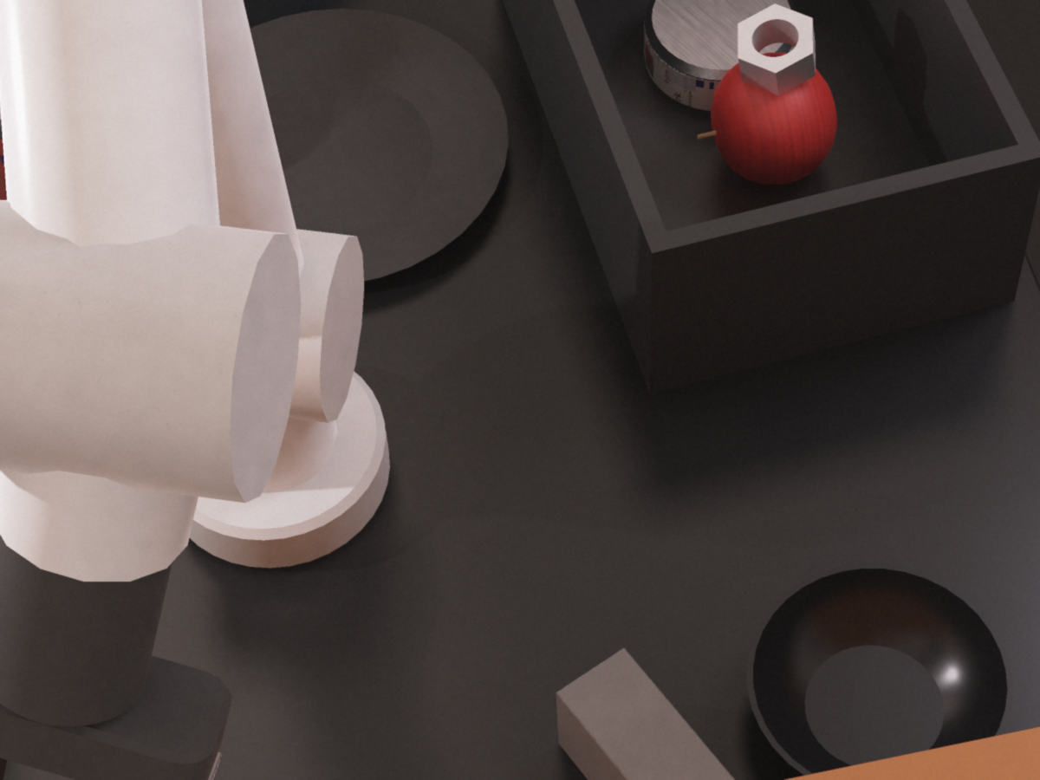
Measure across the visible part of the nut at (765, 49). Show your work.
True size ≈ 3.9 cm
Endpoints: (738, 49), (815, 49)
Size in pixels = 815 - 738 = 77 px
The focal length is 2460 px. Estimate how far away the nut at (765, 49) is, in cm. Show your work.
Distance from the camera = focal length × true size / size in pixels = 2460 × 3.9 / 77 = 124.6 cm
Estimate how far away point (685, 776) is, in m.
1.09
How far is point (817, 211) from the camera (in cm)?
117.7
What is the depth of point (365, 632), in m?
1.20
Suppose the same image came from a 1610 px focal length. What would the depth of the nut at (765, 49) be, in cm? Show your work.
Distance from the camera = focal length × true size / size in pixels = 1610 × 3.9 / 77 = 81.5 cm
